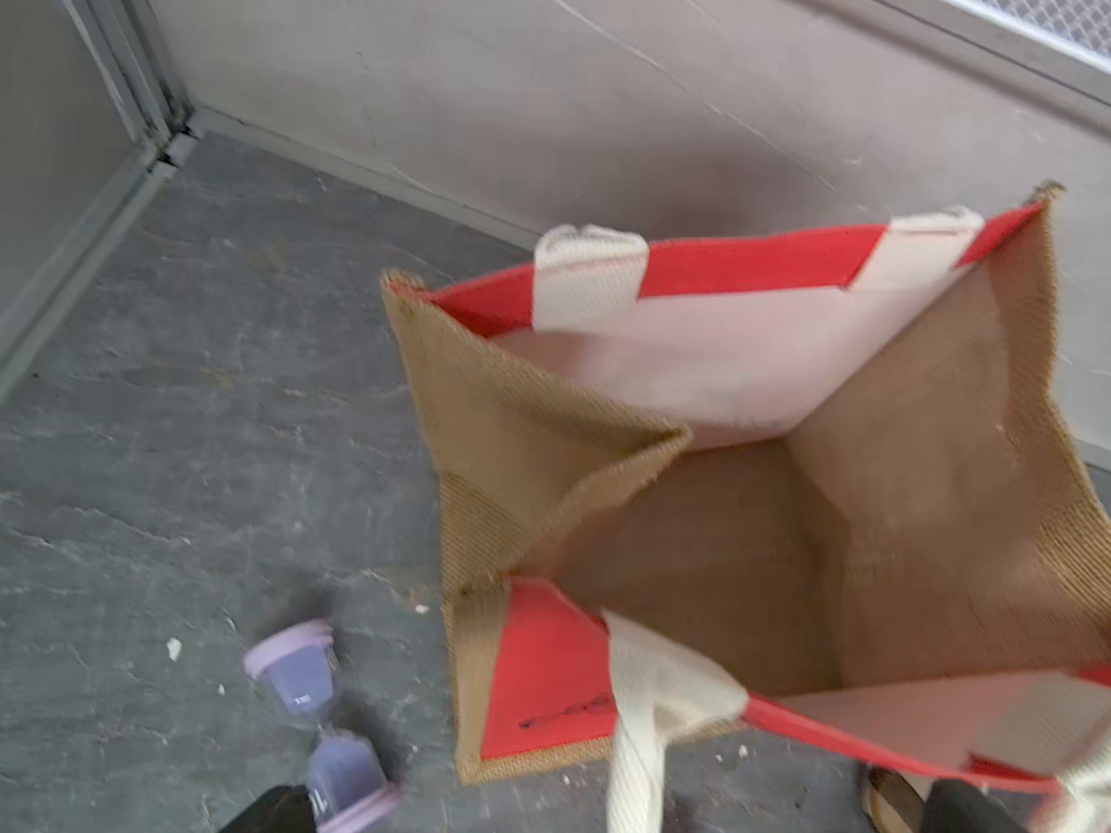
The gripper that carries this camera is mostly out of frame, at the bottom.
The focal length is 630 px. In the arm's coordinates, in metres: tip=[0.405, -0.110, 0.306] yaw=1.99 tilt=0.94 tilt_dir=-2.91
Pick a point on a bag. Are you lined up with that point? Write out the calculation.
Bag: at (936, 479)
Spot straight below the gripper: (492, 805)
Offset right in the image ≈ 0.179 m
Offset up in the image ≈ 0.126 m
Image right, in the arm's axes = (cos(yaw), sin(yaw)) = (cos(1.99), sin(1.99)) = (-0.407, 0.913)
Image up, in the arm's axes = (-sin(yaw), cos(yaw)) = (-0.913, -0.407)
Move = offset right × image right + offset up × image up = 0.179 × (-0.407, 0.913) + 0.126 × (-0.913, -0.407) = (-0.188, 0.112) m
Target = tip + move = (0.405, -0.110) + (-0.188, 0.112) = (0.217, 0.002) m
Distance to move = √((-0.188)² + 0.112²) = 0.219 m
Lined up (within 0.02 m)? 0.219 ≥ 0.02, so no
